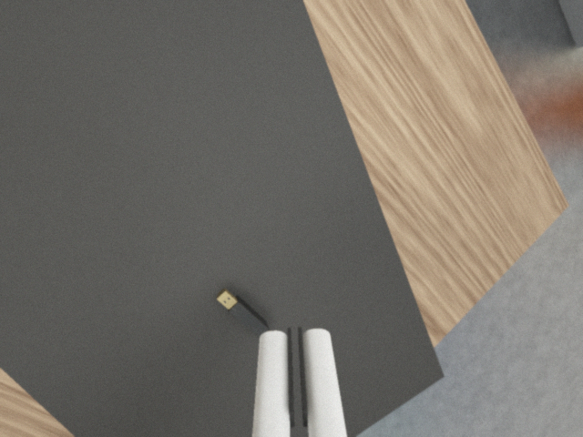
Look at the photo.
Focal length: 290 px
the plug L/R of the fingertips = Left
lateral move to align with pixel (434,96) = Right by 0.11 meters
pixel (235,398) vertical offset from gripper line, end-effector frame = Down by 0.13 meters
